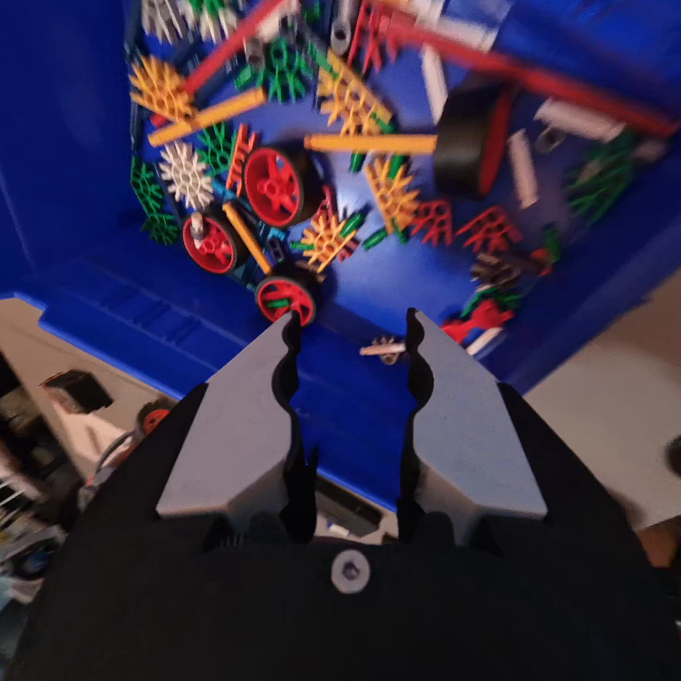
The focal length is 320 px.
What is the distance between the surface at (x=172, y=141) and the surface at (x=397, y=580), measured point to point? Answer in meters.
Estimated: 0.253m.
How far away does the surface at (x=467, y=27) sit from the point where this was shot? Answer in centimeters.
Looks like 13.1cm.
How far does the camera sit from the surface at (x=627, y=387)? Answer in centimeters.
Roughly 19.8cm from the viewpoint.
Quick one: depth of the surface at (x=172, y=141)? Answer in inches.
Around 8.2in.
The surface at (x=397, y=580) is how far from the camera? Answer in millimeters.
Close to 47mm.
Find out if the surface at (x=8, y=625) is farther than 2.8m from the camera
Yep
